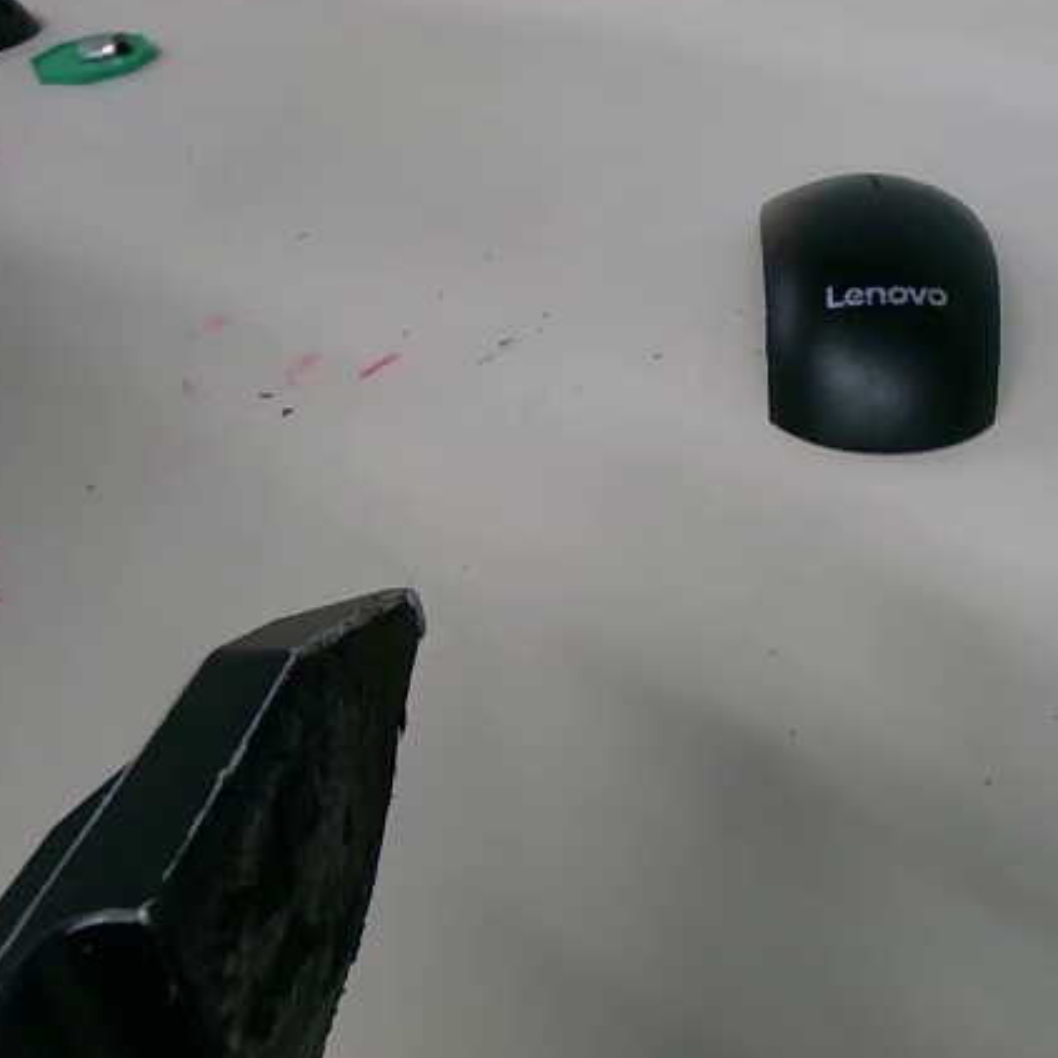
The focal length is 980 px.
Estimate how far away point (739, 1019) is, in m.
0.12
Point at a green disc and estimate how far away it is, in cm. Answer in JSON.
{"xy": [93, 58], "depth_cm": 41.2}
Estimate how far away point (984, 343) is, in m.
0.21
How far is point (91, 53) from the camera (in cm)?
41.2
